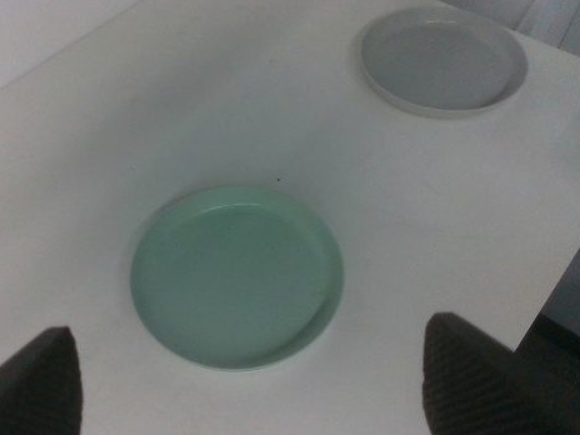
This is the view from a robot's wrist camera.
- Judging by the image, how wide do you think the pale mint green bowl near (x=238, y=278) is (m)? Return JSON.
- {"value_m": 0.189}
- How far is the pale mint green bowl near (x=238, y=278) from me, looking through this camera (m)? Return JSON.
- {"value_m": 0.515}
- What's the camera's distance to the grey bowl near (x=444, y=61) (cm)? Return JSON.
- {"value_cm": 67.5}
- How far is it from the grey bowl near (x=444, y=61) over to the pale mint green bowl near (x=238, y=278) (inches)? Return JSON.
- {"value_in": 14.9}
